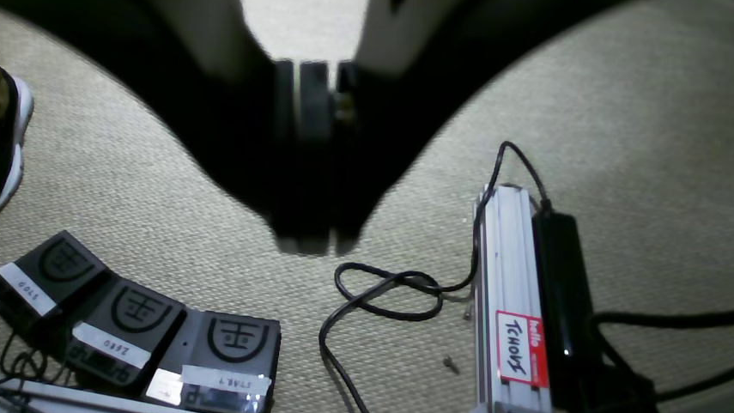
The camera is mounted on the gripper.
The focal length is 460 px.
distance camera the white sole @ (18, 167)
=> 0.622 m, roughly.
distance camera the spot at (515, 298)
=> 0.580 m, roughly.
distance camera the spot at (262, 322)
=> 0.547 m, roughly.
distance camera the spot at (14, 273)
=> 0.509 m, roughly.
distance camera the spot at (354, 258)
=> 0.641 m, roughly.
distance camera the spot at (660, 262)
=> 0.714 m, roughly.
